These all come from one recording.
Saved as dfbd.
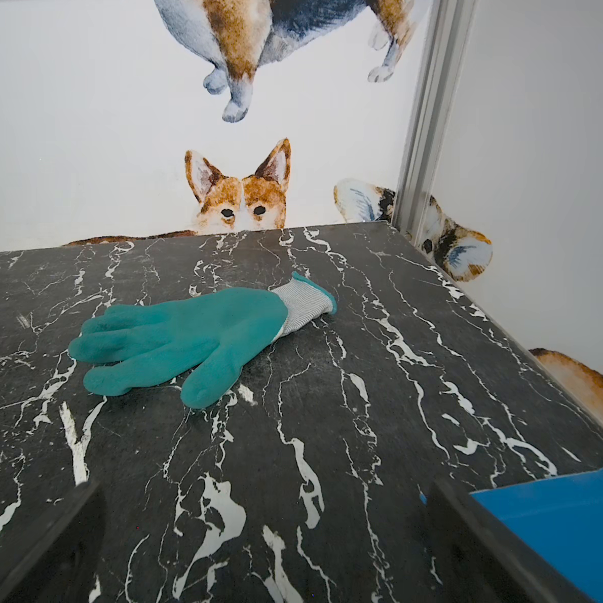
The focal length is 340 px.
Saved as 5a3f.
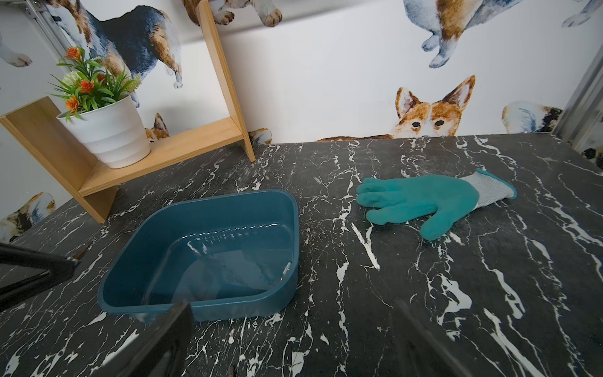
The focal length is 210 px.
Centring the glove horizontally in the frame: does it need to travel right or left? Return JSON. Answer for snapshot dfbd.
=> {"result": "right"}
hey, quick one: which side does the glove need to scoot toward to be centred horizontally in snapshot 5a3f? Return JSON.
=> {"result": "left"}
